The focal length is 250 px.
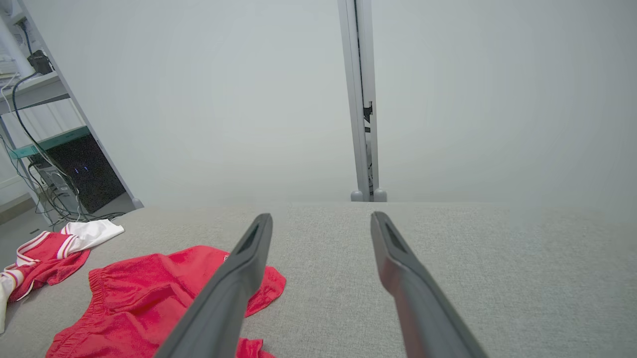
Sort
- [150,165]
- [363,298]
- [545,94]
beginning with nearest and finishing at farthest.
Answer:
1. [363,298]
2. [545,94]
3. [150,165]

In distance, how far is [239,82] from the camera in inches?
27.35

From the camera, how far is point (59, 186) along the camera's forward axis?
136.8cm

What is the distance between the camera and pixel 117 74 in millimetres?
767

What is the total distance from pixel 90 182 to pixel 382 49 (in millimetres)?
1871

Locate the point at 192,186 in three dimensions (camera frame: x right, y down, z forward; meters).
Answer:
(-0.485, -0.038, 0.937)

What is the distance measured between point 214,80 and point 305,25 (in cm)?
30.5

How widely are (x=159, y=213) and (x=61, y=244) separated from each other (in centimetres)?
18.5

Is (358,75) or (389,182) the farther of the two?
(389,182)

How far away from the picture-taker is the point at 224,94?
2.367ft

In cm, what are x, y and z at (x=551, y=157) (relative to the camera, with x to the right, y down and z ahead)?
(58.1, -9.6, 59.2)

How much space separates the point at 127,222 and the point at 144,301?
38.4cm

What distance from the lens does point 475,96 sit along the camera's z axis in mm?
573

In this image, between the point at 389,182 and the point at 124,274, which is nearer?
the point at 124,274

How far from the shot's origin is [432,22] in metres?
0.525

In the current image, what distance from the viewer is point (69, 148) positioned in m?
1.387

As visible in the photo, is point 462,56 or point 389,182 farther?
point 389,182

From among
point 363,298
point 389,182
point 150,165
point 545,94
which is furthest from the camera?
point 150,165

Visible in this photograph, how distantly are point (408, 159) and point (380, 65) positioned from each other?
25.8 cm

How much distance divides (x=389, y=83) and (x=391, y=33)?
10.6 cm

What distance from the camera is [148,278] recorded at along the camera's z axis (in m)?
0.331

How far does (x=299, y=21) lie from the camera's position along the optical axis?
58.5cm

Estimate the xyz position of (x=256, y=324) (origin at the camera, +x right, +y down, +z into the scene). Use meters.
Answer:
(-0.070, 0.144, 0.272)
